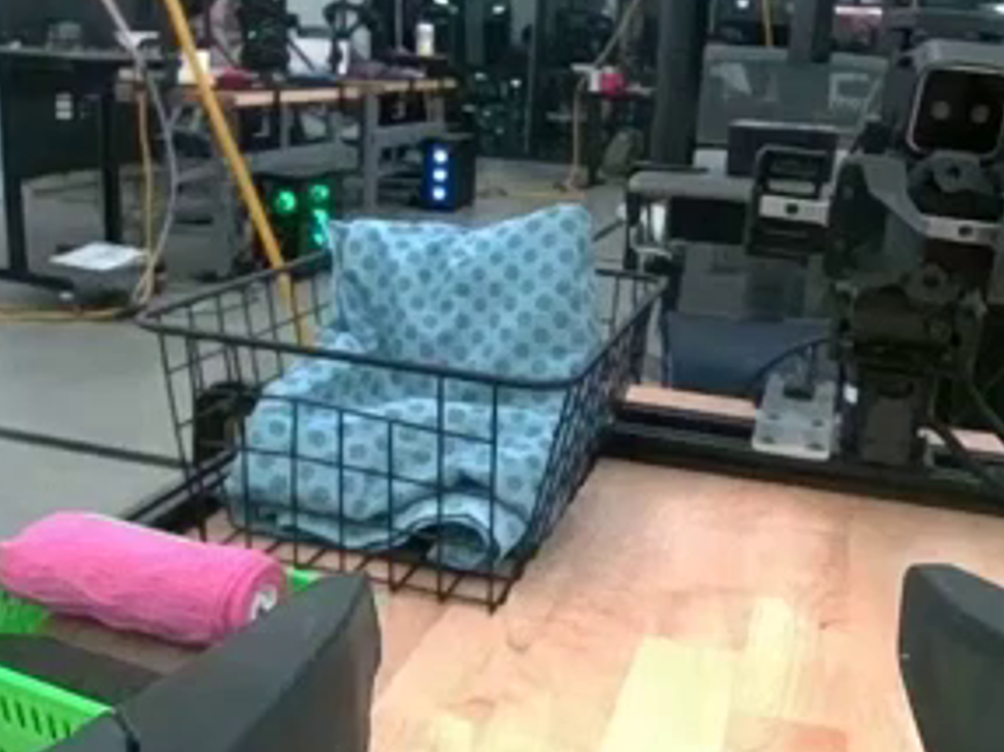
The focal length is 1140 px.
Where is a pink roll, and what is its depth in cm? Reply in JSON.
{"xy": [162, 585], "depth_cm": 43.2}
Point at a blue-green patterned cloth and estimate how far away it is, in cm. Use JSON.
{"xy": [397, 459], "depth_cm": 60.2}
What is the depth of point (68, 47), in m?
4.213
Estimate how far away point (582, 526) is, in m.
0.646
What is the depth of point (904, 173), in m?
0.519
